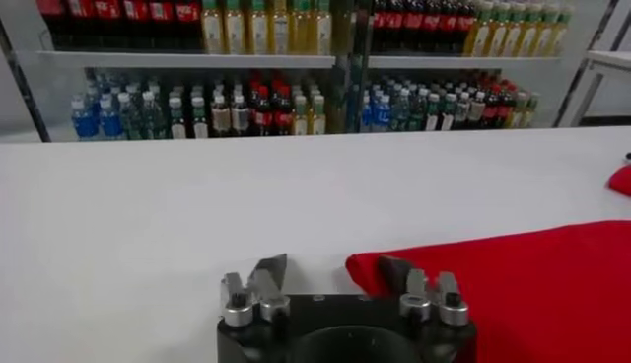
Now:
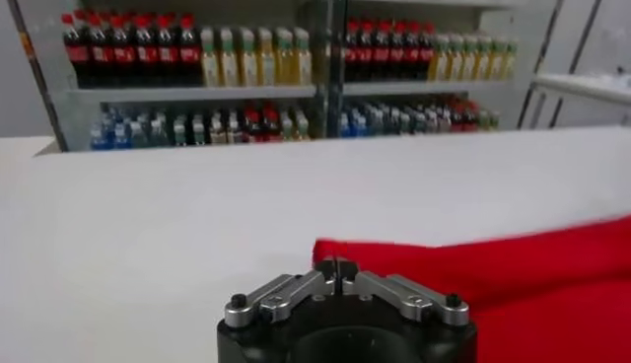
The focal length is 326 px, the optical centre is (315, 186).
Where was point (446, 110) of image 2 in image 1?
[479, 90]
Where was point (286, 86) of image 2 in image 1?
[301, 55]
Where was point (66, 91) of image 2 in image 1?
[38, 51]
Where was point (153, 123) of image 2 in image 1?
[145, 95]
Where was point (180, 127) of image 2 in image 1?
[177, 101]
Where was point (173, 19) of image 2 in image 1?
out of view
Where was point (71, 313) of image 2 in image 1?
out of view
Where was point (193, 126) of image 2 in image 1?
[192, 100]
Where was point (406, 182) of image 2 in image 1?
[505, 209]
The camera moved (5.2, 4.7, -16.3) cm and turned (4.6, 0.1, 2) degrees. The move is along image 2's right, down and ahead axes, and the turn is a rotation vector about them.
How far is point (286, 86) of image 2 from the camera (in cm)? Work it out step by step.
In image 1: (301, 55)
Lens distortion: small
Corrected for the turn = (301, 55) rotated by (-4.6, -0.1, -2) degrees = (297, 85)
Shift in x = 297 − 286 = 11 px
Pixels from centre = 297 − 315 = -18 px
Depth = (focal length × move right − pixels from centre × move ahead) / shift = (326 × 5.2 − (-18) × (-16.3)) / 11 = (1695.2 − 293.4) / 11 = 1401.8 / 11 = 127.4 cm
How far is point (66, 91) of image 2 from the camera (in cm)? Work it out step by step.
In image 1: (38, 51)
Lens distortion: small
Corrected for the turn = (38, 51) rotated by (-4.6, -0.1, -2) degrees = (41, 90)
Shift in x = 41 − 66 = -25 px
Pixels from centre = 41 − 315 = -274 px
Depth = (focal length × move right − pixels from centre × move ahead) / shift = (326 × 5.2 − (-274) × (-16.3)) / (-25) = (1695.2 − 4466.2) / (-25) = -2771 / (-25) = 110.8 cm
